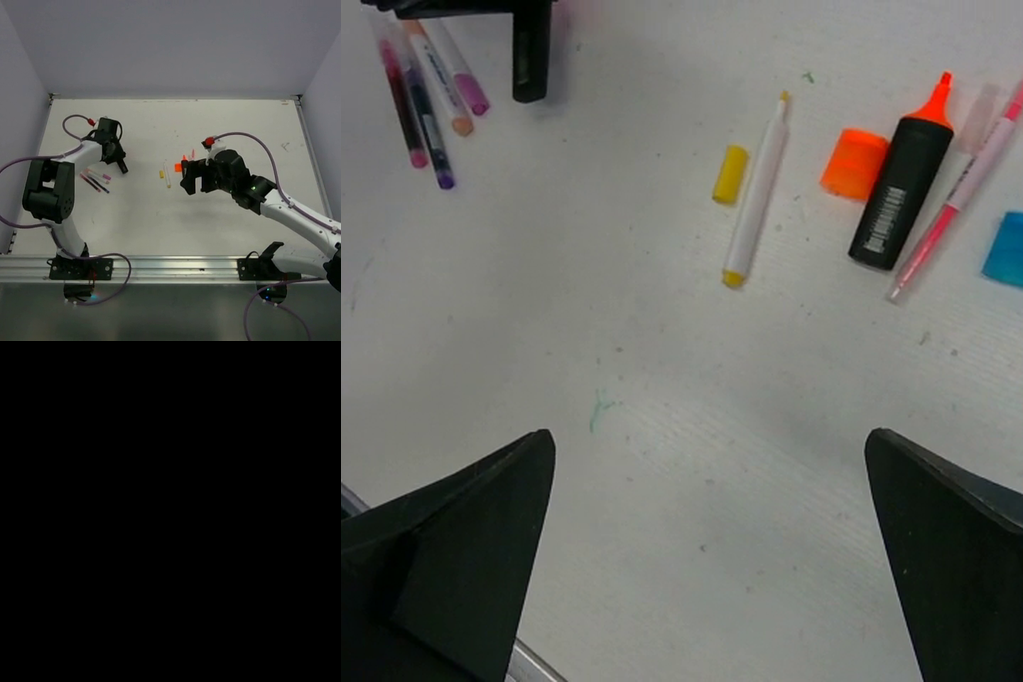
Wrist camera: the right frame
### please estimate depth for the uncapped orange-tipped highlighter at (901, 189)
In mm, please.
268

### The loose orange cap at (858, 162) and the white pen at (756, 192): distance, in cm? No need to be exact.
6

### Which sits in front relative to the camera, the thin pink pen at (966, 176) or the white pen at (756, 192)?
thin pink pen

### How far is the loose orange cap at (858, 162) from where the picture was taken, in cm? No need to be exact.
28

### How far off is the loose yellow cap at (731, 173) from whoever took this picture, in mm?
313

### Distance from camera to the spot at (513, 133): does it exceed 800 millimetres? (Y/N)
N

